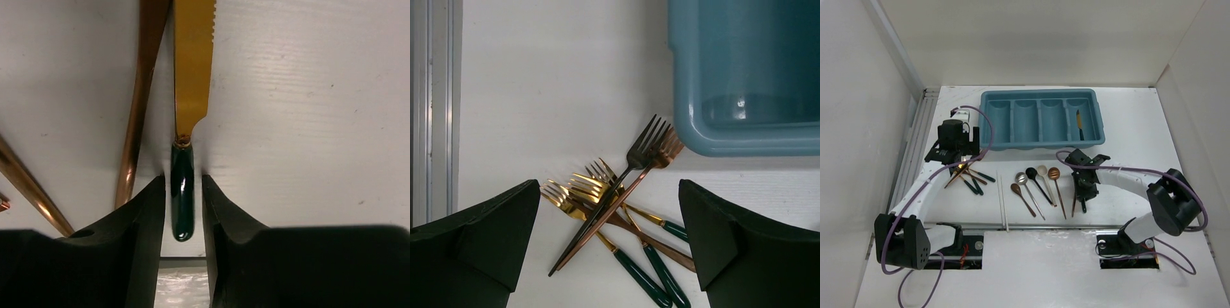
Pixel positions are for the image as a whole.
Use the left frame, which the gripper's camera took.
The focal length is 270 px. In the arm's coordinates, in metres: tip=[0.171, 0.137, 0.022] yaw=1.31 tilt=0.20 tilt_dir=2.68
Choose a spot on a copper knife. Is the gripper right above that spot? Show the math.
Copper knife: at (140, 103)
Spot straight below the gripper: (183, 180)
Offset right in the picture: about -0.017 m
Offset up in the picture: about 0.051 m
Picture right, in the arm's axes = (cos(yaw), sin(yaw)) = (cos(1.31), sin(1.31)) = (0.258, 0.966)
Picture up, in the arm's axes = (-sin(yaw), cos(yaw)) = (-0.966, 0.258)
Move = offset right * picture right + offset up * picture up = -0.017 * (0.258, 0.966) + 0.051 * (-0.966, 0.258) = (-0.054, -0.003) m
New position = tip + move = (0.171, 0.137) + (-0.054, -0.003) = (0.117, 0.134) m
Length of the move = sqrt((-0.054)^2 + (-0.003)^2) = 0.054 m
Lined up (within 0.02 m)? 0.054 >= 0.02, so no
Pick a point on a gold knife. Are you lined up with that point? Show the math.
Gold knife: at (193, 62)
Spot straight below the gripper: (183, 180)
Offset right in the picture: about 0.006 m
Offset up in the picture: about 0.071 m
Picture right, in the arm's axes = (cos(yaw), sin(yaw)) = (cos(1.31), sin(1.31)) = (0.258, 0.966)
Picture up, in the arm's axes = (-sin(yaw), cos(yaw)) = (-0.966, 0.258)
Move = offset right * picture right + offset up * picture up = 0.006 * (0.258, 0.966) + 0.071 * (-0.966, 0.258) = (-0.067, 0.024) m
New position = tip + move = (0.171, 0.137) + (-0.067, 0.024) = (0.104, 0.161) m
Length of the move = sqrt((-0.067)^2 + 0.024^2) = 0.071 m
Lined up (within 0.02 m)? 0.071 >= 0.02, so no
